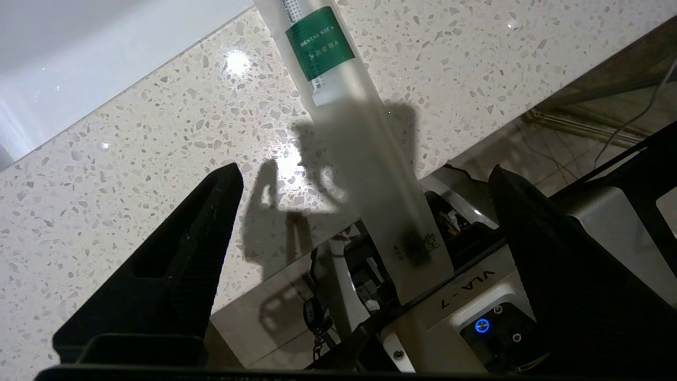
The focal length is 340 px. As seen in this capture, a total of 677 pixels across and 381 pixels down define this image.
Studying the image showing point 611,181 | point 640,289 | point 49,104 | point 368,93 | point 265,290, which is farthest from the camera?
point 265,290

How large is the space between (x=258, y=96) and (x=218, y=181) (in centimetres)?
8.9

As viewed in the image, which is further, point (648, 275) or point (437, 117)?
point (648, 275)

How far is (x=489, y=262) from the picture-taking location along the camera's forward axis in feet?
1.123

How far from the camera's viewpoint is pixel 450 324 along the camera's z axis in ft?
1.004

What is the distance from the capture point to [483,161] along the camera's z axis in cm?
108.8

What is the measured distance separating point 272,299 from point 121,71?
91.2 cm

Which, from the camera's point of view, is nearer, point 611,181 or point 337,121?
point 337,121

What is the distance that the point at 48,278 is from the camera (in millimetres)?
196

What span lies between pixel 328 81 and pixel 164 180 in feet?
0.360

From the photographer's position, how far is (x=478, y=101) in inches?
7.61

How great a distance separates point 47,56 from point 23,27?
1.21 inches

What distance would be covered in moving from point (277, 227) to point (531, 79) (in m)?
0.166

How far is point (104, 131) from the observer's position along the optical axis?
0.629 ft

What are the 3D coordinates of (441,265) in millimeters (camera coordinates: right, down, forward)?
(57, 40, 191)

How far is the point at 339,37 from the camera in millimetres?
175

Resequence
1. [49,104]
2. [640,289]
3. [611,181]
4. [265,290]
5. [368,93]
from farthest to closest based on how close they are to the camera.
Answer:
[265,290]
[611,181]
[49,104]
[368,93]
[640,289]

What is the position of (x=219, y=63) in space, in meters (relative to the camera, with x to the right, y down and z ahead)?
(-0.065, -0.071, 0.188)

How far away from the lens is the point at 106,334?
0.064 metres

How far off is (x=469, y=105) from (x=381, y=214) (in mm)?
80

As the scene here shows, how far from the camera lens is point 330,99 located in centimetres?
18.1

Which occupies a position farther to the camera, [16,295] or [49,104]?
[49,104]

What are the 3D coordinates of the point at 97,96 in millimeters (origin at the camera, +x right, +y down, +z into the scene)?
(-224, -90, 316)
